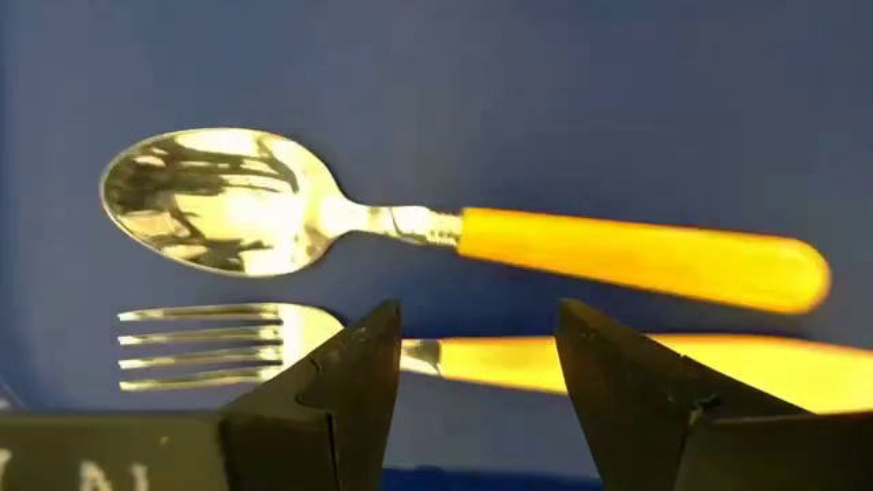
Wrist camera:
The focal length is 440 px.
**Question:** Please give the horizontal and the vertical move that line up the jaws with the orange-handled fork @ (246,338). Report lengths in mm.
**Answer:** 72 to the left; 20 down

**Question:** Distance between end-effector fingertips and the orange-handled spoon @ (450,224) (mm)? Digits only.
**Answer:** 35

**Question:** What is the projected distance from the fingertips to the orange-handled fork @ (246,338) along the approach direction (mm)? Digits only.
**Answer:** 26

